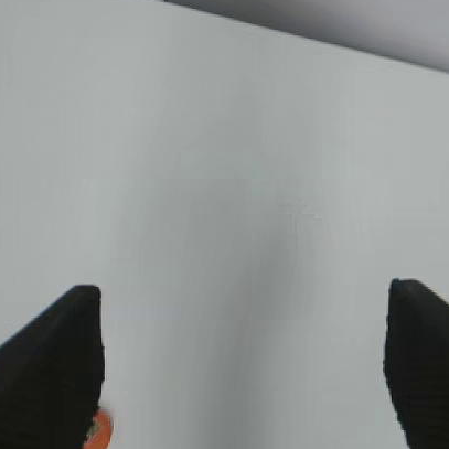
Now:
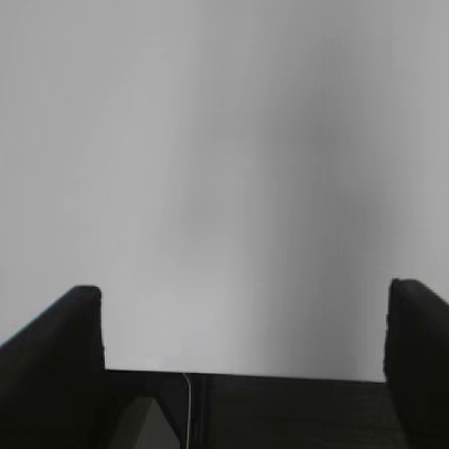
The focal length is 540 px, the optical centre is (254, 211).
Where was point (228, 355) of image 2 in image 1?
out of view
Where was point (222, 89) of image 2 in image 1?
out of view
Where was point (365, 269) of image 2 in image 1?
out of view
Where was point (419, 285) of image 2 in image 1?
on the gripper
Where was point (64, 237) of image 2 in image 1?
out of view
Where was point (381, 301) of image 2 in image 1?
out of view
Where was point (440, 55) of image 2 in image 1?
out of view
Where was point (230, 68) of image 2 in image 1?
out of view
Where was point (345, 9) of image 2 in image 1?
out of view
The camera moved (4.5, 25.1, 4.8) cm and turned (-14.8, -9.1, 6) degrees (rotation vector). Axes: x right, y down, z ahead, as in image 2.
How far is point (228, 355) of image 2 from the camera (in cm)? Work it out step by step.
Same point in image 1: out of view, so can't triangulate
Estimated depth ≈ 29.9 cm
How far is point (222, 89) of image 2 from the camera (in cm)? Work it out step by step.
Same point in image 1: out of view, so can't triangulate
Estimated depth ≈ 29.9 cm
